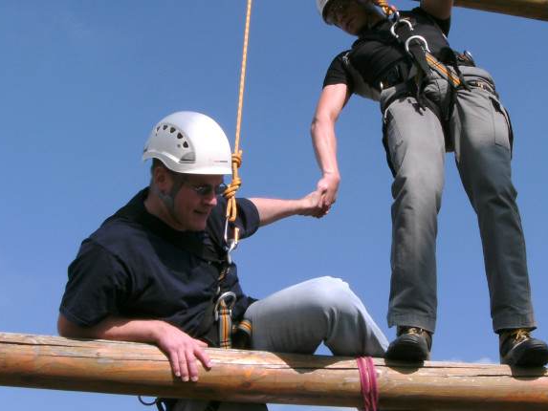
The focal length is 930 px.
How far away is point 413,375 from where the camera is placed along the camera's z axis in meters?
3.36

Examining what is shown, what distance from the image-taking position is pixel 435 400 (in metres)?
3.36

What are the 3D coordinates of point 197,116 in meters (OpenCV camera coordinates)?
(-0.32, -0.38, 4.00)

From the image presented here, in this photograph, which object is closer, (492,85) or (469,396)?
(469,396)

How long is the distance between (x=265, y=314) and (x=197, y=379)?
15.1 inches

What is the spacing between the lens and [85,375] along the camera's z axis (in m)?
3.26

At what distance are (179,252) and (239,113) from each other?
0.88 m

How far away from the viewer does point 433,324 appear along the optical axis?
337cm

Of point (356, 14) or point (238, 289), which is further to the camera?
point (356, 14)

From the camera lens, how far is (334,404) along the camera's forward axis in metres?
3.38

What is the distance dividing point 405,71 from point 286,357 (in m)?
1.45

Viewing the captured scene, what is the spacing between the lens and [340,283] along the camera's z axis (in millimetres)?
3442

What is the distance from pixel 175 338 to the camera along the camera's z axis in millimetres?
3332

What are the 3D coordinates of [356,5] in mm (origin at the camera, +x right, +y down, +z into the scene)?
(400, -974, 4519)

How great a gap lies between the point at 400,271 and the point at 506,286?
409 millimetres

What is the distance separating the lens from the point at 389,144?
12.8 feet

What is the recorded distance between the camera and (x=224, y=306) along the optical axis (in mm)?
3518

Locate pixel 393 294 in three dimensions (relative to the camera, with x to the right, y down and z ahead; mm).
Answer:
(440, 329, 3414)

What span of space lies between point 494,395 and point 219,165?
1396mm

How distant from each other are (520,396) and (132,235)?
5.03 feet

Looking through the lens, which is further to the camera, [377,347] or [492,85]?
[492,85]
